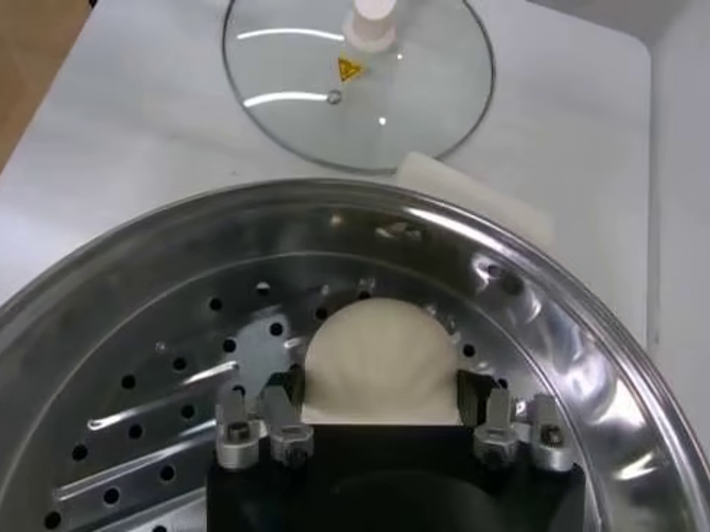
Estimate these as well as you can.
1. Pixel column 355, row 470 vs pixel column 180, row 305: is the first one farther from the camera? Yes or no?
no
2. Which is closer to where the photo was taken from, the cream-white baozi located at column 373, row 354 or pixel column 658, row 432? Answer in a sentence.
From the camera's viewpoint, the closer of the cream-white baozi located at column 373, row 354 and pixel column 658, row 432 is pixel column 658, row 432.
3. Find the depth of pixel column 370, row 379. Answer in a sentence.
In this image, the depth of pixel column 370, row 379 is roughly 8.7 inches.
4. Along the viewing direction, how far away is pixel column 213, row 233? Answer in a sentence.
The image puts pixel column 213, row 233 at a depth of 7.7 inches.
5. Along the viewing direction, how far away is pixel column 435, row 369? Answer in a sentence.
The camera sees pixel column 435, row 369 at a depth of 8.9 inches.
6. Tell me the distance from the viewpoint to pixel column 519, row 221. Answer in a sentence.
The range from the camera to pixel column 519, row 221 is 8.6 inches.
